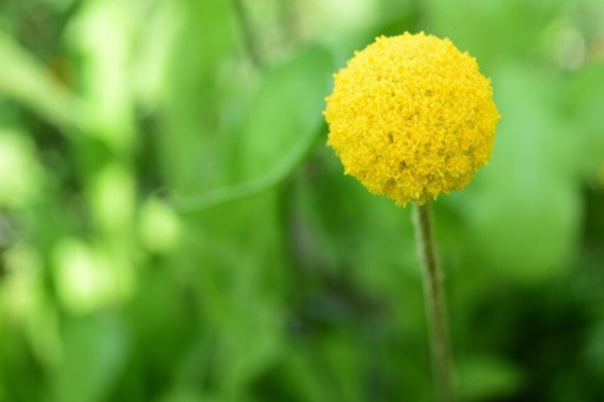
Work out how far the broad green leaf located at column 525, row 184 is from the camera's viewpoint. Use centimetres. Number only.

40.0

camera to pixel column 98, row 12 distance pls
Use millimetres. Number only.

426

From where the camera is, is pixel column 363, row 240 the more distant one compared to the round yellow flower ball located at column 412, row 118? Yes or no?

yes

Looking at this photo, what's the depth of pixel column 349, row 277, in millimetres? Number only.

408

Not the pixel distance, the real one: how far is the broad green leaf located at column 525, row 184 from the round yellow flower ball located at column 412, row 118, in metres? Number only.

0.172

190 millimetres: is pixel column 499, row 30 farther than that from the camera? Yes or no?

yes

